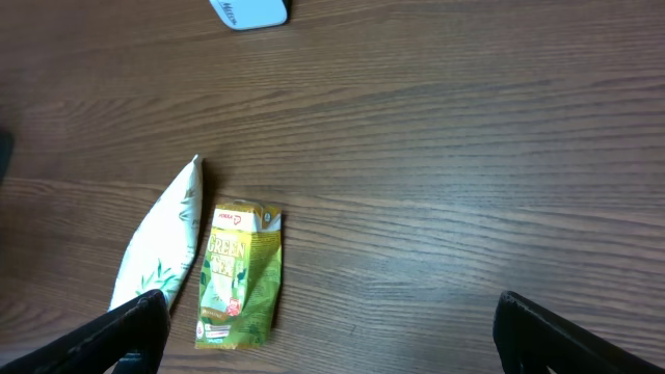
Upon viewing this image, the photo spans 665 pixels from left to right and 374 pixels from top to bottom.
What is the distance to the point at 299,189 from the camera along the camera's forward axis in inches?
13.74

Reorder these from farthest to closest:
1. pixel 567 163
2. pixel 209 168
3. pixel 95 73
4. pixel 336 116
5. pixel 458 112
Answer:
pixel 95 73, pixel 209 168, pixel 336 116, pixel 458 112, pixel 567 163

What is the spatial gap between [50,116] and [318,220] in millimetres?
472

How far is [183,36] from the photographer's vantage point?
467 mm

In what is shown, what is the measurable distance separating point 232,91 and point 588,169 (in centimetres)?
37.4

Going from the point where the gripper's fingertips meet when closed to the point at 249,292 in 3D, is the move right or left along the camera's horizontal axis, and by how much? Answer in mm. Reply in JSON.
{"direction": "left", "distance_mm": 71}

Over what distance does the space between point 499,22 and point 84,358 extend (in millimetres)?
397

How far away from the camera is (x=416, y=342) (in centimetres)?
27.9

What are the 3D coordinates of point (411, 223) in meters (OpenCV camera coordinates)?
(0.075, 0.035, 0.306)

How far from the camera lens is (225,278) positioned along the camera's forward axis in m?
0.30

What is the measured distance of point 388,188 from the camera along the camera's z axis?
32.1 cm

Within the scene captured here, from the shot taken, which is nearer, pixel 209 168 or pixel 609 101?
pixel 609 101

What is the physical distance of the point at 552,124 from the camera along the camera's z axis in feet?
0.96

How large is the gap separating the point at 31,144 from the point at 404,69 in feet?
1.82

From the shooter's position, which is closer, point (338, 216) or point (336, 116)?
point (338, 216)

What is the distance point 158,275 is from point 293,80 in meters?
0.25

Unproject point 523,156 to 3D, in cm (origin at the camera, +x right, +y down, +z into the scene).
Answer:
(17.0, -2.5, 29.3)

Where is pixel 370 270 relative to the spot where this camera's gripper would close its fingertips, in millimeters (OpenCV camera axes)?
(37, 42, 211)

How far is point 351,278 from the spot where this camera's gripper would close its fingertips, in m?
0.22

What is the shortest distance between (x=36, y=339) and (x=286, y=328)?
33.2 centimetres

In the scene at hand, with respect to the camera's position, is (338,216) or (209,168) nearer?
(338,216)

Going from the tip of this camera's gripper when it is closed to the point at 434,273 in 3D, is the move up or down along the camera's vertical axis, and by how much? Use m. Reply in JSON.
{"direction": "down", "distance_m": 0.041}

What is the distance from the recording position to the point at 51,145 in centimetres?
49.0

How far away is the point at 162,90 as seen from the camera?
45.1cm

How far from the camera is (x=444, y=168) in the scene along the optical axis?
310 mm

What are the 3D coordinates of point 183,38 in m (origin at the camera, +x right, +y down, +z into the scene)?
(-0.203, -0.204, 0.466)

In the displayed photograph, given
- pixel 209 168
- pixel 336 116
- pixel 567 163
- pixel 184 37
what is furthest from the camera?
pixel 184 37
